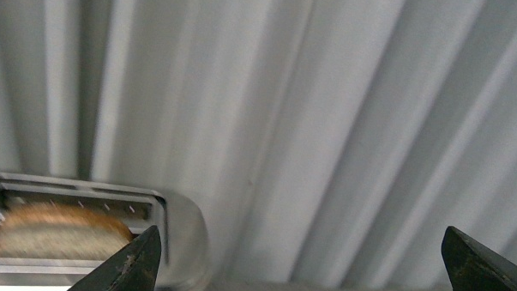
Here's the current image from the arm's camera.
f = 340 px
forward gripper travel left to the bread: 0.14 m.
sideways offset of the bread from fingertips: 0.20 m to the left.
